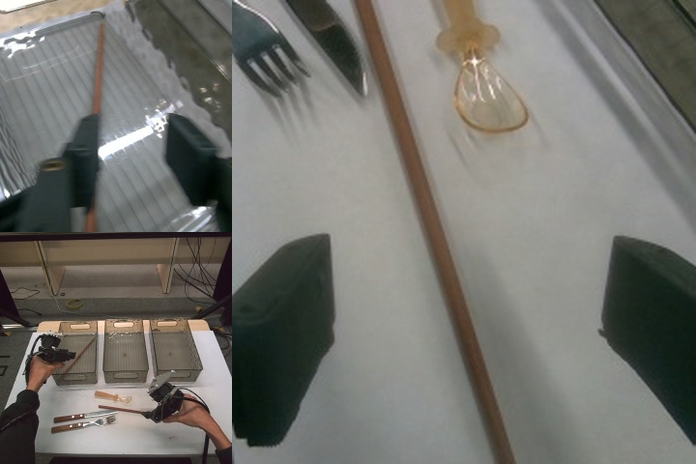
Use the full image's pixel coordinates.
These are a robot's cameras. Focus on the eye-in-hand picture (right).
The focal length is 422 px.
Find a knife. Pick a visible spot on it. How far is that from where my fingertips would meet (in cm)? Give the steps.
Where the fingertips would meet: pixel (463, 256), depth ~ 11.2 cm
Knife: pixel (329, 37), depth ~ 18.7 cm
Forward = object depth - fingertip depth = 18.7 - 11.2 = 7.5 cm
Right of the fingertips ~ -5.4 cm
Down from the fingertips ~ -9.3 cm
Total distance = sqrt(forward**2 + right**2 + down**2) = sqrt(7.5**2 + (-5.4)**2 + (-9.3)**2) = 13.1 cm
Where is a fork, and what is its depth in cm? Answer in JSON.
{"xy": [258, 45], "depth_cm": 18.8}
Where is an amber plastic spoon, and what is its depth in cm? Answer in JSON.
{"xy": [486, 95], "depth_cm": 17.9}
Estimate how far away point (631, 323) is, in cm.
8.9
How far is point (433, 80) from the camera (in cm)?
18.2
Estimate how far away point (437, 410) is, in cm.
14.6
